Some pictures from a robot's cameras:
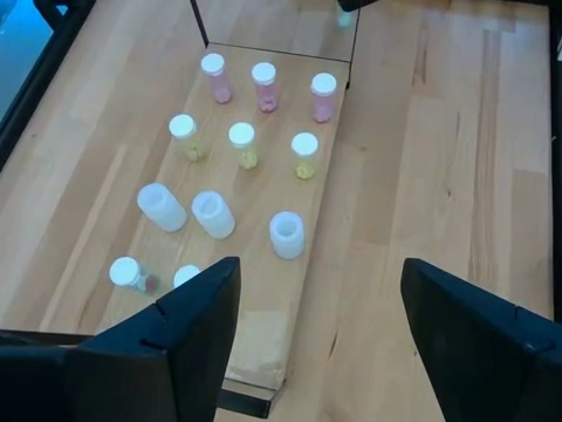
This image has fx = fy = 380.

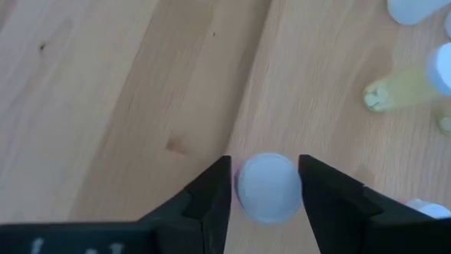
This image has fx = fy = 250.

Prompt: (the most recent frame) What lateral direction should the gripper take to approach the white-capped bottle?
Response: Right.

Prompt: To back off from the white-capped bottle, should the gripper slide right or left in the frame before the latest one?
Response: Right.

